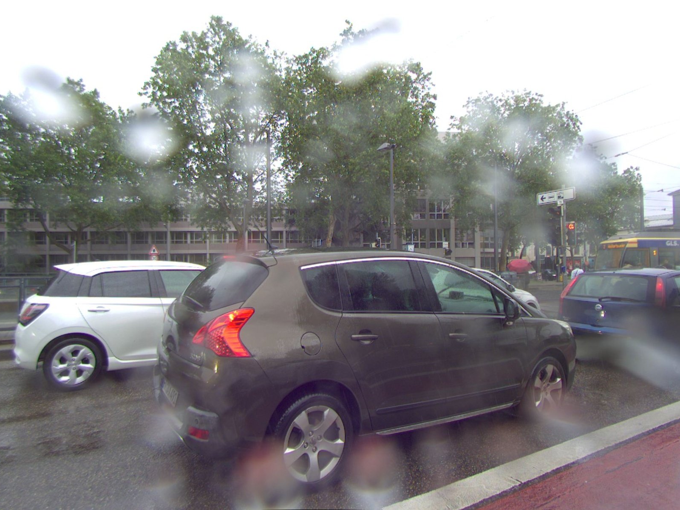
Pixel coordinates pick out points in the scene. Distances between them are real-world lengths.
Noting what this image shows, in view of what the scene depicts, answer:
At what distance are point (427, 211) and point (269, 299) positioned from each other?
198ft

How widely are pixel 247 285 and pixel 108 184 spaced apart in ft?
163

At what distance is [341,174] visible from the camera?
36.1 meters

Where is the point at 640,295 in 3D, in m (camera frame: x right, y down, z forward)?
(4.21, 0.54, 6.13)

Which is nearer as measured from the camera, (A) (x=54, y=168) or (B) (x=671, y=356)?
(B) (x=671, y=356)

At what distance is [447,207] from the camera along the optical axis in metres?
56.8

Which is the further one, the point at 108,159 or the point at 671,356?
the point at 108,159

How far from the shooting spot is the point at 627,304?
617 cm

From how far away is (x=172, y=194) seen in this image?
36.1 m

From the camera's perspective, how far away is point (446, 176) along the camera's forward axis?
150 ft

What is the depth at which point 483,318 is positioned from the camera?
3.60m

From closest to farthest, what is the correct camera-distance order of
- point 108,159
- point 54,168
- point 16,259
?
1. point 54,168
2. point 108,159
3. point 16,259

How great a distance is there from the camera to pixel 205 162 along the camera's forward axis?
104ft

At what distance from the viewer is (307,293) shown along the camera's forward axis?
2.81 metres

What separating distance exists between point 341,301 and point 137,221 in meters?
57.7

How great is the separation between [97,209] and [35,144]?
8.06 metres

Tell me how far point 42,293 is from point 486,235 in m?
63.6

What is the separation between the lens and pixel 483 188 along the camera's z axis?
46.3m

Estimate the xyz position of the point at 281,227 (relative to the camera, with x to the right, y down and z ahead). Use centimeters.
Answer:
(-866, -387, 6116)

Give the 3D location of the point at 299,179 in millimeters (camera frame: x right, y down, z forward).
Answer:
(-4482, -7867, 45538)

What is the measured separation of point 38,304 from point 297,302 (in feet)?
11.9

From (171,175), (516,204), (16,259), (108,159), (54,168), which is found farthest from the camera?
(16,259)

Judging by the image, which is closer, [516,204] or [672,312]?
[672,312]
